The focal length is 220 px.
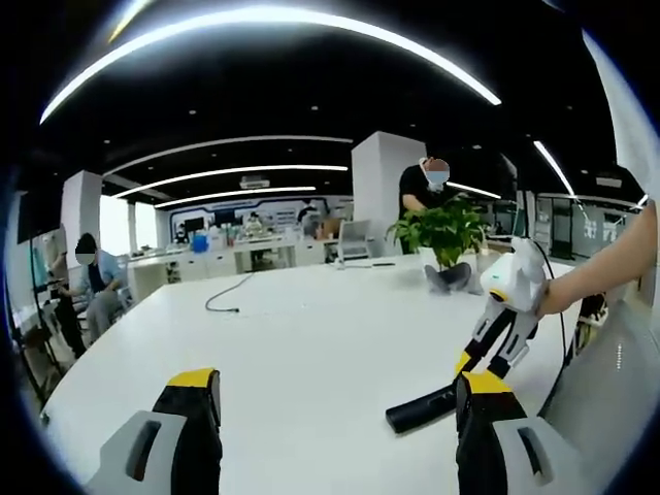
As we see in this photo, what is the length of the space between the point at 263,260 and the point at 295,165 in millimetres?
2399

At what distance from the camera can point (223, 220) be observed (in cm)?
486.5

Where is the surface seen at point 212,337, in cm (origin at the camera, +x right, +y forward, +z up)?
(-29.6, 41.9, -16.1)

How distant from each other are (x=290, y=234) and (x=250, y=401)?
10.865 ft

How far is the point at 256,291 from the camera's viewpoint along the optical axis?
76.7cm

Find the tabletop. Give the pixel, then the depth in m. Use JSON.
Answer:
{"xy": [309, 351], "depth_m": 0.386}

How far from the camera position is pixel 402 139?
306.2 cm

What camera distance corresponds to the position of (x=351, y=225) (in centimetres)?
291.5

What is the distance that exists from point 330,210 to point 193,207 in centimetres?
381.9

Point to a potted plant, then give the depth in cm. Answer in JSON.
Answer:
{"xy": [443, 234], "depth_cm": 69.2}

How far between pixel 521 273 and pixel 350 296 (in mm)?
542

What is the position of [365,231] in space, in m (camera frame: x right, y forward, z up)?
(0.334, 3.065, 0.511)

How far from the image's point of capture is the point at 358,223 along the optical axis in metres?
2.961

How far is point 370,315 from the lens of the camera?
21.11 inches

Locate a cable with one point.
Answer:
(208, 302)

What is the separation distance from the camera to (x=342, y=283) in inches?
33.17

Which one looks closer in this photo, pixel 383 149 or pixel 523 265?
pixel 523 265

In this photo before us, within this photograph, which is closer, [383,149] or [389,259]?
[389,259]

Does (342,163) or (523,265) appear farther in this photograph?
(342,163)

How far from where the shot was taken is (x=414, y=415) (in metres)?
0.200
